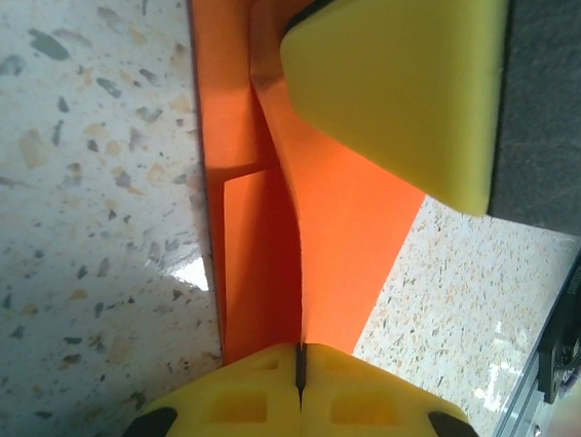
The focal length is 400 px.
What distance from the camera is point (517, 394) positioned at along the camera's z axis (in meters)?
0.28

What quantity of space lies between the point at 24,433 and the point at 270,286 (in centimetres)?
5.1

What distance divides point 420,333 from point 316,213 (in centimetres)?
8.4

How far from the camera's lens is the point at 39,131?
0.189 ft

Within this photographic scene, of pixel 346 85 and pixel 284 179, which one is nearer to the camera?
pixel 346 85

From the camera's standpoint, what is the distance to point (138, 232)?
7.0 centimetres

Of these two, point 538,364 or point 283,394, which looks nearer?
point 283,394

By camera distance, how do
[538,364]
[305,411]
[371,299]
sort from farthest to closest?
[538,364] > [371,299] > [305,411]

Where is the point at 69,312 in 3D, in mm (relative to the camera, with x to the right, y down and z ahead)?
(-35, 15, 64)

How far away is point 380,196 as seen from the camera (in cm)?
12.1

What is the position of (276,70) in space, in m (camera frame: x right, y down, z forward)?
(-0.003, -0.030, 0.081)

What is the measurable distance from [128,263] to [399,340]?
0.353ft

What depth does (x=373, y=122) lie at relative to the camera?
6.2 centimetres

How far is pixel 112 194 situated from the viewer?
0.217 feet

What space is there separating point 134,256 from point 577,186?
0.223 ft

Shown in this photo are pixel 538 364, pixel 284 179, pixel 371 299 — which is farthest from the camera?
pixel 538 364

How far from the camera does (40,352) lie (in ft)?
0.20

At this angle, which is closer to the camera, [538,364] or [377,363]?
[377,363]

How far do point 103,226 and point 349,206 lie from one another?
6.6 centimetres

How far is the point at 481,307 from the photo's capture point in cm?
20.5

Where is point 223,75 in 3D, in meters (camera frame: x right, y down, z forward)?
(-0.013, -0.027, 0.076)

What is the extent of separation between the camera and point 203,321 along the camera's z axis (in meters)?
0.08

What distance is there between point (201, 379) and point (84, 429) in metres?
0.02
